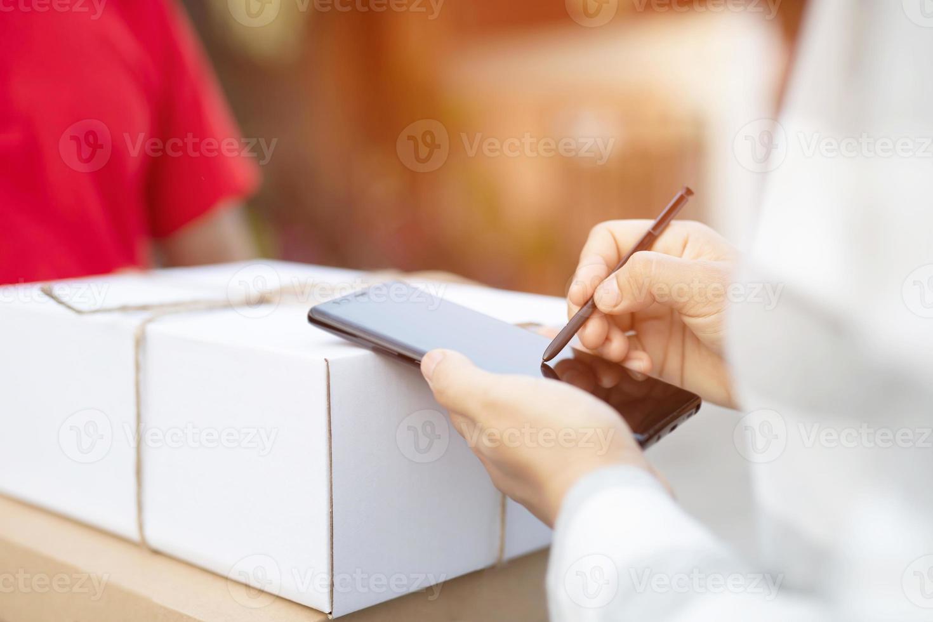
Estimate how far from the lens the stylus pen is.
53.8 centimeters
At what distance from the camera does the black smartphone @ (498, 351) appear?
48.2 centimeters
Q: distance between the black smartphone @ (498, 351) and the stylus pen @ (638, 247)?
9.5 centimeters
Compute the norm of the vector from the point at (17, 14) to the point at (19, 340).
20.5 centimeters
